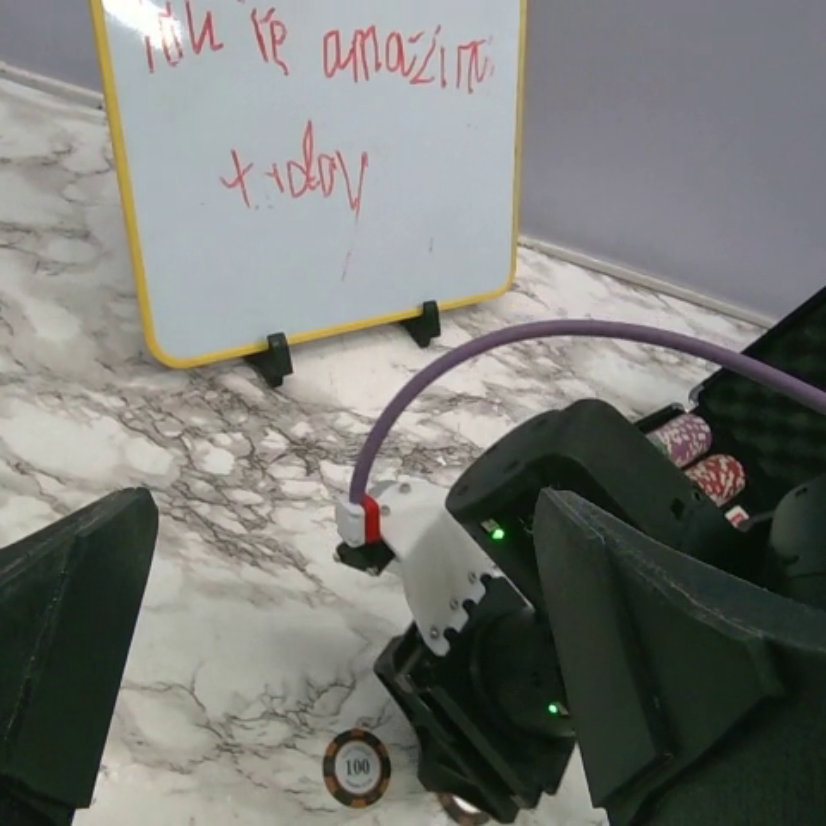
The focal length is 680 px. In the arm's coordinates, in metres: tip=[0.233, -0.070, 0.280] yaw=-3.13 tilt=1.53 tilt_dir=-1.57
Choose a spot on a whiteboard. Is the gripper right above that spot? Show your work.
Whiteboard: at (320, 150)
Where the gripper would land: (181, 752)
Gap right in the picture ≈ 0.016 m
Gap up in the picture ≈ 0.365 m
Picture right, in the arm's axes = (cos(yaw), sin(yaw)) = (cos(-3.13), sin(-3.13)) = (-1.000, -0.012)
Picture up, in the arm's axes = (-sin(yaw), cos(yaw)) = (0.012, -1.000)
Move = gap right × picture right + gap up × picture up = 0.016 × (-1.000, -0.012) + 0.365 × (0.012, -1.000) = (-0.012, -0.365) m
Goal = tip + move = (0.233, -0.070) + (-0.012, -0.365) = (0.221, -0.435) m
Length of the move = √((-0.012)² + (-0.365)²) = 0.365 m
Lined up (within 0.02 m)? 0.365 ≥ 0.02, so no
